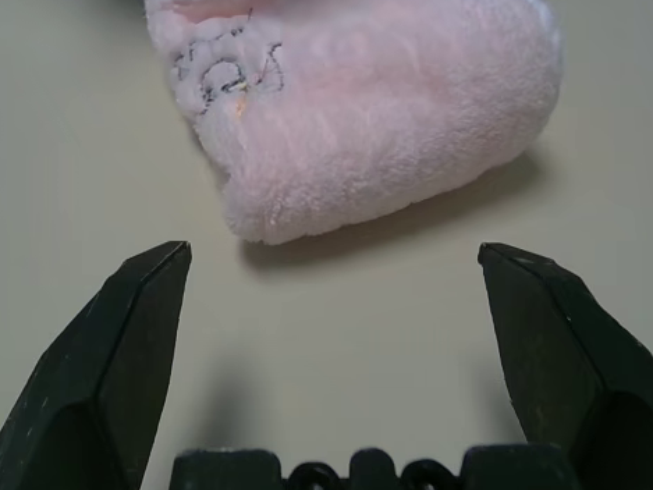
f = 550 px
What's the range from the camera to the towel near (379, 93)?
Around 18.4 cm
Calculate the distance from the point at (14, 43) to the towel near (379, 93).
Around 17.0 cm
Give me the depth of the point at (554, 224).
Around 21.1 cm
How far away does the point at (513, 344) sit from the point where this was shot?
Around 11.1 cm
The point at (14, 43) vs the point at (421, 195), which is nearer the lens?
The point at (421, 195)
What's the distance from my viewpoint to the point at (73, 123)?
Around 20.3 cm
